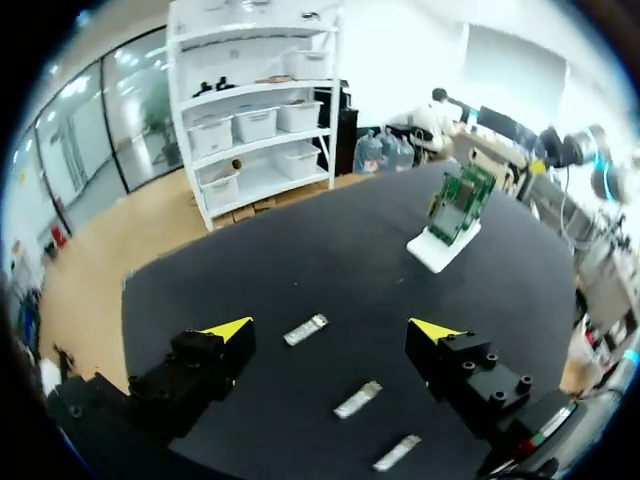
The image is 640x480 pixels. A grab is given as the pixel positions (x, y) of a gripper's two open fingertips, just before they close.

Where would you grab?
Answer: [[346, 388], [368, 411]]

